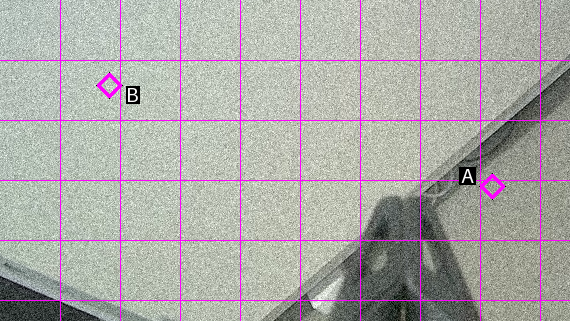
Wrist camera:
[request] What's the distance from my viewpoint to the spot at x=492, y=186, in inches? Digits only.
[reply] 28.9
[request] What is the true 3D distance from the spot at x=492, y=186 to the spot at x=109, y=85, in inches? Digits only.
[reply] 23.2
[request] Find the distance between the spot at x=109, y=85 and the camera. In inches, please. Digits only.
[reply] 27.7
